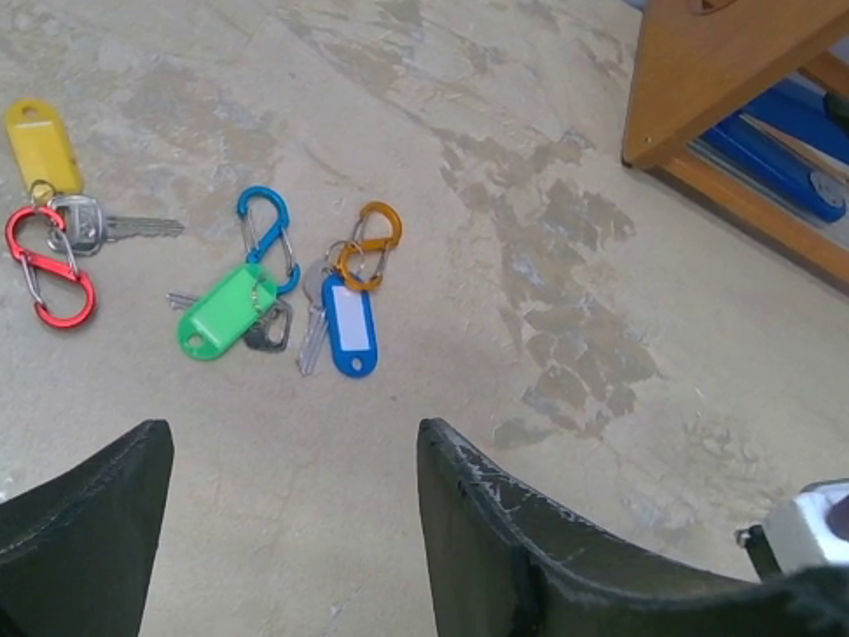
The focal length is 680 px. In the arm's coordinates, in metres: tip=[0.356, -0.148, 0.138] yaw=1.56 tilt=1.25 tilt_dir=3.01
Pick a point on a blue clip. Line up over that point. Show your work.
Blue clip: at (257, 246)
Where the gripper would land: (189, 509)
Gap right in the picture ≈ 0.019 m
Gap up in the picture ≈ 0.110 m
Picture right, in the arm's axes = (cos(yaw), sin(yaw)) = (cos(1.56), sin(1.56)) = (0.011, 1.000)
Picture up, in the arm's axes = (-sin(yaw), cos(yaw)) = (-1.000, 0.011)
Move = gap right × picture right + gap up × picture up = 0.019 × (0.011, 1.000) + 0.110 × (-1.000, 0.011) = (-0.110, 0.020) m
New position = tip + move = (0.356, -0.148) + (-0.110, 0.020) = (0.246, -0.128) m
Distance to move = √((-0.110)² + 0.020²) = 0.112 m
Lined up before the move (within 0.02 m)? 0.112 ≥ 0.02, so no
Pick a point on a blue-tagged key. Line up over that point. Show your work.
Blue-tagged key: at (346, 308)
Where the gripper would land: (189, 509)
Gap right in the picture ≈ 0.061 m
Gap up in the picture ≈ 0.089 m
Picture right, in the arm's axes = (cos(yaw), sin(yaw)) = (cos(1.56), sin(1.56)) = (0.011, 1.000)
Picture up, in the arm's axes = (-sin(yaw), cos(yaw)) = (-1.000, 0.011)
Move = gap right × picture right + gap up × picture up = 0.061 × (0.011, 1.000) + 0.089 × (-1.000, 0.011) = (-0.088, 0.062) m
New position = tip + move = (0.356, -0.148) + (-0.088, 0.062) = (0.268, -0.086) m
Distance to move = √((-0.088)² + 0.062²) = 0.108 m
Lined up before the move (within 0.02 m)? 0.108 ≥ 0.02, so no
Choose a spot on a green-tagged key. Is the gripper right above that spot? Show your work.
Green-tagged key: at (241, 299)
Where the gripper would land: (189, 509)
Gap right in the picture ≈ 0.013 m
Gap up in the picture ≈ 0.084 m
Picture right, in the arm's axes = (cos(yaw), sin(yaw)) = (cos(1.56), sin(1.56)) = (0.011, 1.000)
Picture up, in the arm's axes = (-sin(yaw), cos(yaw)) = (-1.000, 0.011)
Move = gap right × picture right + gap up × picture up = 0.013 × (0.011, 1.000) + 0.084 × (-1.000, 0.011) = (-0.084, 0.014) m
New position = tip + move = (0.356, -0.148) + (-0.084, 0.014) = (0.272, -0.134) m
Distance to move = √((-0.084)² + 0.014²) = 0.085 m
Lined up (within 0.02 m)? 0.085 ≥ 0.02, so no
